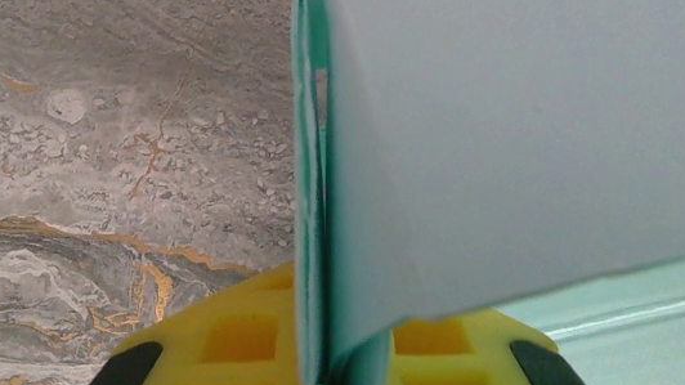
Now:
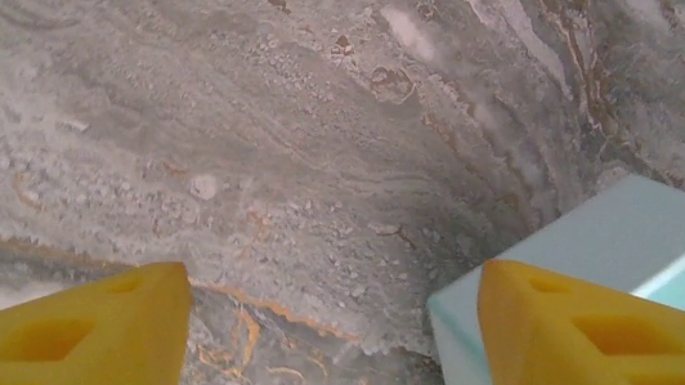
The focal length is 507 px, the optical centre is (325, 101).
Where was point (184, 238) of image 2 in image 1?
[49, 176]
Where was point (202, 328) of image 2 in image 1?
[93, 288]
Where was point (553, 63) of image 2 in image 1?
out of view
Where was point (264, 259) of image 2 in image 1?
[166, 194]
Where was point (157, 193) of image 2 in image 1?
[1, 120]
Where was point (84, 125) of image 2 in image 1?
out of view
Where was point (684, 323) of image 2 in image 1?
on the gripper
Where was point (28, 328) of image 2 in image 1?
on the gripper
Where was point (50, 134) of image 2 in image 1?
out of view
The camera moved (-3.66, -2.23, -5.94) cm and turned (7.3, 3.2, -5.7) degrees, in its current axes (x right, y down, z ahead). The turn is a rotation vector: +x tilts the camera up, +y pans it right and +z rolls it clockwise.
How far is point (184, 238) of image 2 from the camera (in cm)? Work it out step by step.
In image 1: (49, 176)
Lens distortion: small
With the camera's turn undone = (49, 176) rotated by (-7.3, -3.2, 5.7) degrees = (-6, 216)
Shift in x = -6 - 184 = -190 px
Pixels from centre = -6 - 325 = -331 px
Depth = (focal length * move right - pixels from centre * move ahead) / shift = (507 * (-3.66) - (-331) * (-5.94)) / (-190) = (-1855.62 - 1966.14) / (-190) = -3821.76 / (-190) = 20.1 cm
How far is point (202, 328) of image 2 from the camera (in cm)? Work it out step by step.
In image 1: (93, 288)
Lens distortion: small
With the camera's turn undone = (93, 288) rotated by (-7.3, -3.2, 5.7) degrees = (21, 344)
Shift in x = 21 - 202 = -181 px
Pixels from centre = 21 - 325 = -304 px
Depth = (focal length * move right - pixels from centre * move ahead) / shift = (507 * (-3.66) - (-304) * (-5.94)) / (-181) = (-1855.62 - 1805.76) / (-181) = -3661.38 / (-181) = 20.2 cm
